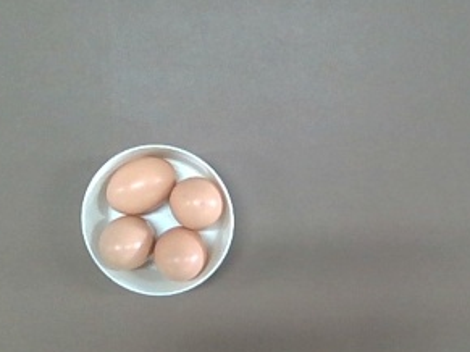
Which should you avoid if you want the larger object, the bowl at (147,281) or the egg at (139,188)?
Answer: The egg.
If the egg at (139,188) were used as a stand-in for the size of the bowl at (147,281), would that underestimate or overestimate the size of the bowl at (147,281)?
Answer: Underestimate.
